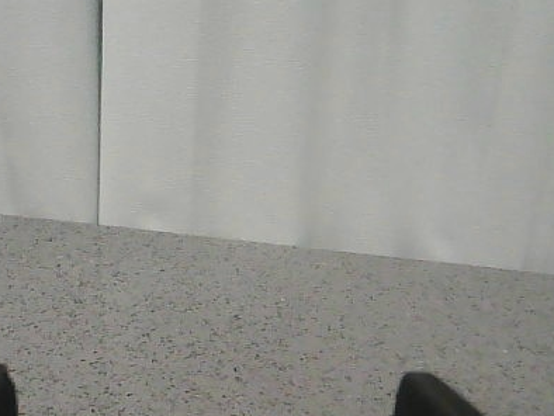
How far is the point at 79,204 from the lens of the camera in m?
0.597

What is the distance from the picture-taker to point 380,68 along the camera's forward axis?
560 mm

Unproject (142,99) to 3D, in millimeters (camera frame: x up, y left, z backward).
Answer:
(88, 108, -550)

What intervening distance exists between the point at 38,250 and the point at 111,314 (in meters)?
0.111

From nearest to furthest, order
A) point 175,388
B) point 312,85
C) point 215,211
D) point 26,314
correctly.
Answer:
point 175,388 → point 26,314 → point 312,85 → point 215,211

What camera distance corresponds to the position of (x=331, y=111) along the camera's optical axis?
57.2 cm

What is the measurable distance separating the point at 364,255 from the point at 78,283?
0.243 m

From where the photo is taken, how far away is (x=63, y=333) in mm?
457

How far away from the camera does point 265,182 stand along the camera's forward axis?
1.915ft

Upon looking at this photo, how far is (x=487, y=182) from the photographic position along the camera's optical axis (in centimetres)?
57.7

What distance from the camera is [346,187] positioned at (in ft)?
1.967

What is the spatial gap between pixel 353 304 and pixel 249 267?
0.294 feet

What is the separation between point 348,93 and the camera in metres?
0.569

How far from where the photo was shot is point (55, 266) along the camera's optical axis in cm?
53.3

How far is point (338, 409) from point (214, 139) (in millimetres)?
243

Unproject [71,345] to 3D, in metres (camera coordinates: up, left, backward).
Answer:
(-0.091, 0.136, -0.447)

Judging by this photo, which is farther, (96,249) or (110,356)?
(96,249)

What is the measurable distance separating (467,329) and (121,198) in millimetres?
298

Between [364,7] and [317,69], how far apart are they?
57 mm

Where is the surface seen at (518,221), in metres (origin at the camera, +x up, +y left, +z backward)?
(-0.011, -0.196, -0.593)

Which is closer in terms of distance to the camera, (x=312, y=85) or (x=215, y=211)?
(x=312, y=85)

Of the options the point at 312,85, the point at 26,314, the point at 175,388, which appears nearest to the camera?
the point at 175,388

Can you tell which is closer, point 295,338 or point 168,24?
point 295,338
